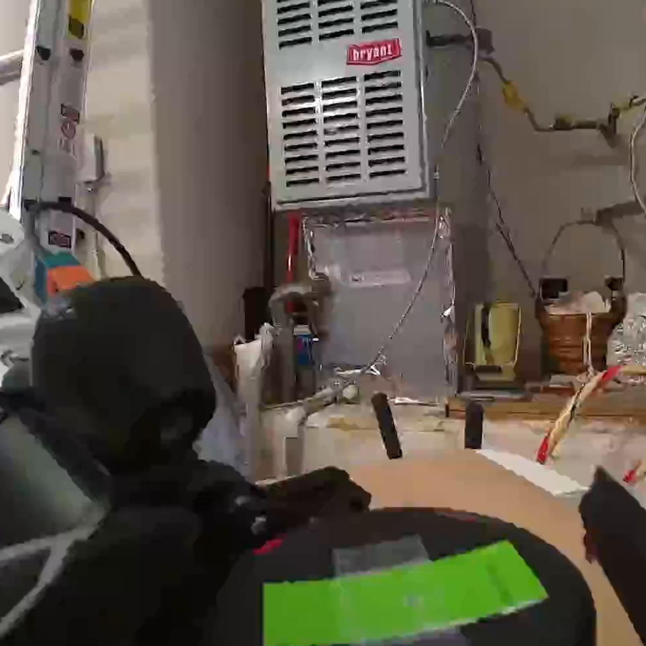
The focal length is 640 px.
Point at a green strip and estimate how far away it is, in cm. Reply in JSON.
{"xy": [476, 584], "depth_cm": 11.6}
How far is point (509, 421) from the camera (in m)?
1.243
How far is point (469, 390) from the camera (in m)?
1.453
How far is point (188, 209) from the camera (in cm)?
154.3
